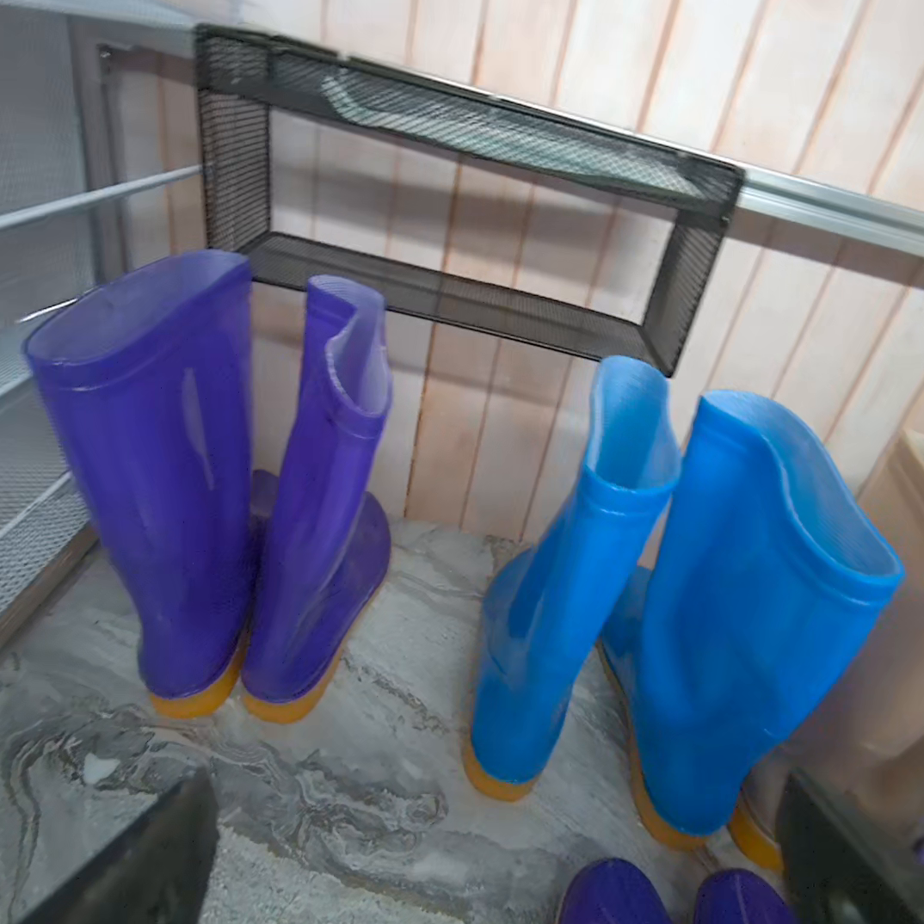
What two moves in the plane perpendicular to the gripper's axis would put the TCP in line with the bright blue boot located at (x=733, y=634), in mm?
To center the bright blue boot located at (x=733, y=634) on the tool axis, the gripper moves 128 millimeters to the right and 129 millimeters down.
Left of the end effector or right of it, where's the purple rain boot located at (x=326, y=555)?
That's left.
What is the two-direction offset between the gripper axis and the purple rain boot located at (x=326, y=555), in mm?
Go 96 millimeters to the left and 98 millimeters down.
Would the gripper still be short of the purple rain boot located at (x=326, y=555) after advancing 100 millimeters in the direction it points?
yes
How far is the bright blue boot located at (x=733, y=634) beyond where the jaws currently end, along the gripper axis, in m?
Close to 0.179 meters.
